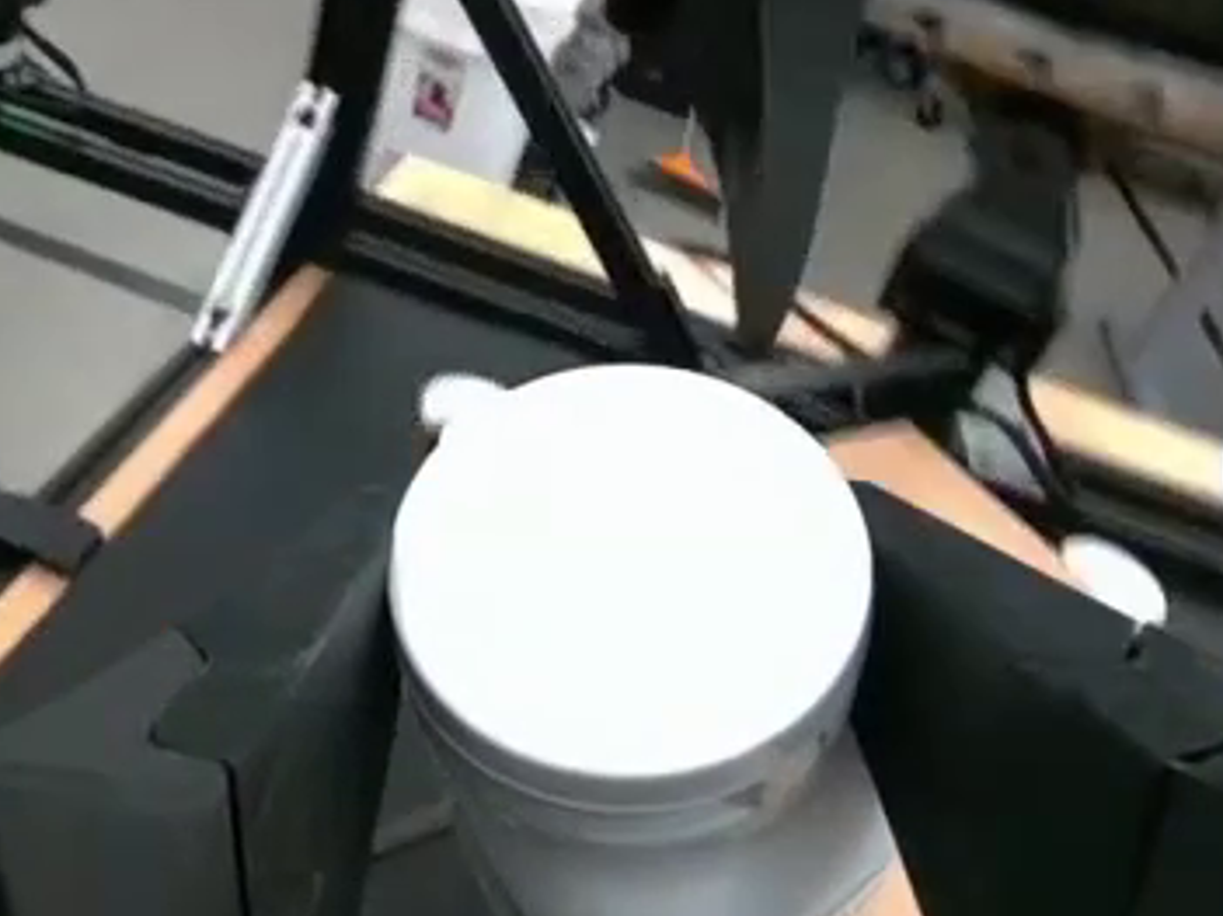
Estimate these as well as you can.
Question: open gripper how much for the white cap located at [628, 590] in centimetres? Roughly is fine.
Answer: roughly 4 cm

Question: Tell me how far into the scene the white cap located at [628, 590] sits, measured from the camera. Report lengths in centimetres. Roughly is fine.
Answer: roughly 9 cm

